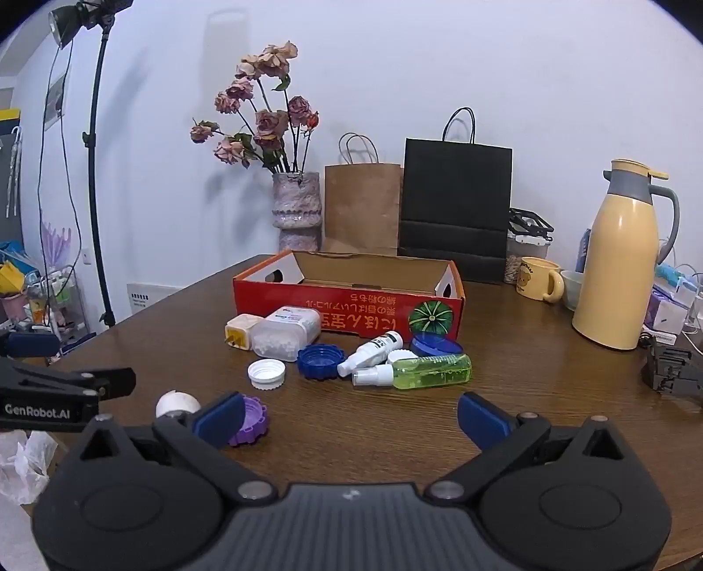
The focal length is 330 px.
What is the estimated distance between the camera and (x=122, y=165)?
40.38 inches

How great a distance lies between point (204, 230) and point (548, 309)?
1.07 meters

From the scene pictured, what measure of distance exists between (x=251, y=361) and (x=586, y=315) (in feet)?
1.77

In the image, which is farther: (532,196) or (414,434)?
(532,196)

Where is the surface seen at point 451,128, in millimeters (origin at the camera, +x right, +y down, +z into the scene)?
(258, -497, 727)

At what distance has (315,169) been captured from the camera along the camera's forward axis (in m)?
0.86

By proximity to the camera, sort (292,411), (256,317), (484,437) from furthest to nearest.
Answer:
1. (256,317)
2. (292,411)
3. (484,437)

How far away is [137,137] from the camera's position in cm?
95.8

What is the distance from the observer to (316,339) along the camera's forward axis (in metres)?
0.45

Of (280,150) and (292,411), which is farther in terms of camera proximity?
(280,150)

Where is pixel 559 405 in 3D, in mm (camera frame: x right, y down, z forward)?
(234, 100, 308)

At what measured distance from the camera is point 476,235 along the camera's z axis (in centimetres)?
70.8

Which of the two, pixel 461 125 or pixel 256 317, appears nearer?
pixel 256 317

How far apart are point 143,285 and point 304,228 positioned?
2.887 feet

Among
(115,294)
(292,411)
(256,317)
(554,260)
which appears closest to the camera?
(292,411)

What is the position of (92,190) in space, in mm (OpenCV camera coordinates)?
(-783, -382, 688)

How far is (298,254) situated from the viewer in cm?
67.4

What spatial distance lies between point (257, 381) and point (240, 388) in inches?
0.92

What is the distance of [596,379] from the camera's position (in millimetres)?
348

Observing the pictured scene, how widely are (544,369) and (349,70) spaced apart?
878 mm

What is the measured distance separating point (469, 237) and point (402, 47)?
1.879 ft

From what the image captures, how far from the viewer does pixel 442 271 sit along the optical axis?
24.41 inches

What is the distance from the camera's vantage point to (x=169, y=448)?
6.8 centimetres
